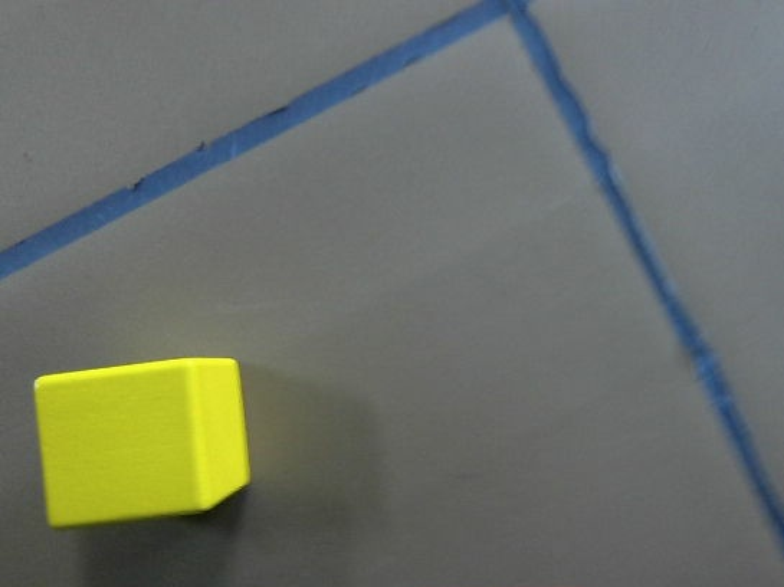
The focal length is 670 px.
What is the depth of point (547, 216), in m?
0.266
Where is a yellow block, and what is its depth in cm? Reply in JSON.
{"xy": [141, 439], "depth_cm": 20.8}
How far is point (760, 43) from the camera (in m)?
0.271
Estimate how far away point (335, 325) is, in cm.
26.1
